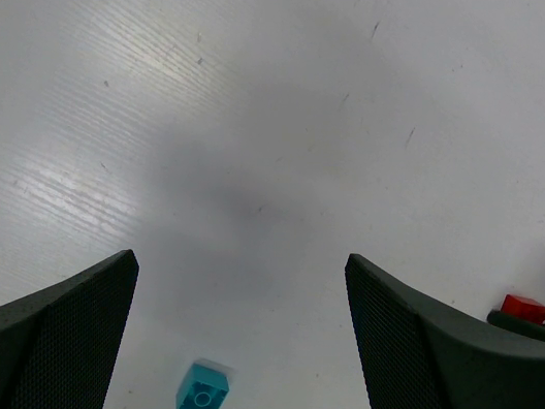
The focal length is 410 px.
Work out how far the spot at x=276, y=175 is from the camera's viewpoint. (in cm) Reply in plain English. The image puts the spot at x=276, y=175 at a depth of 31.0 centimeters.
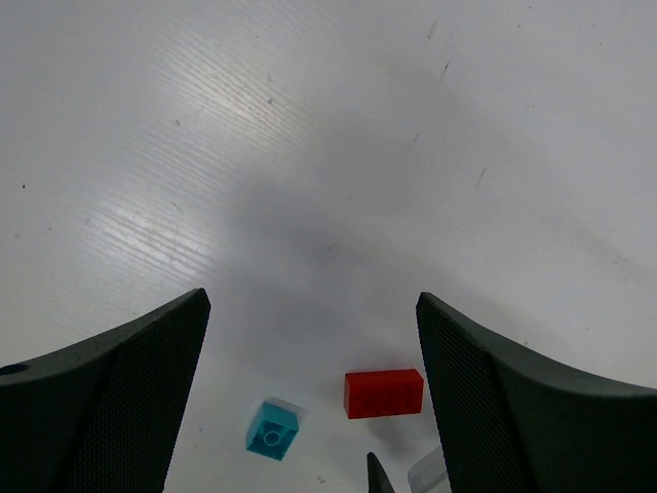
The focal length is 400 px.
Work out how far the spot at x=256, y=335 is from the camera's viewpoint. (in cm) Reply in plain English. The image puts the spot at x=256, y=335 at a depth of 31.6 centimeters.
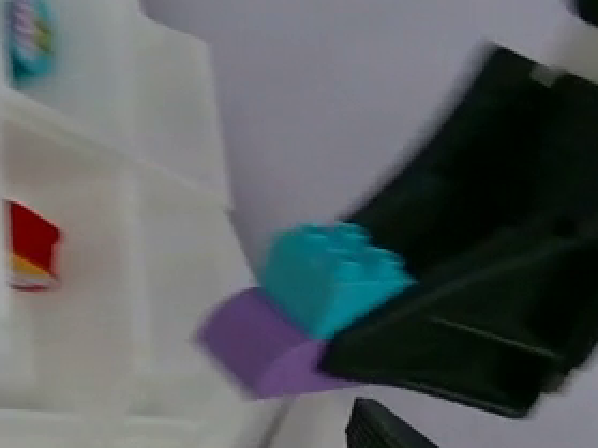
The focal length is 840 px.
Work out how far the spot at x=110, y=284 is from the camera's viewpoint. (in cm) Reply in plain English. The image puts the spot at x=110, y=284 at a depth of 50.3 centimeters.
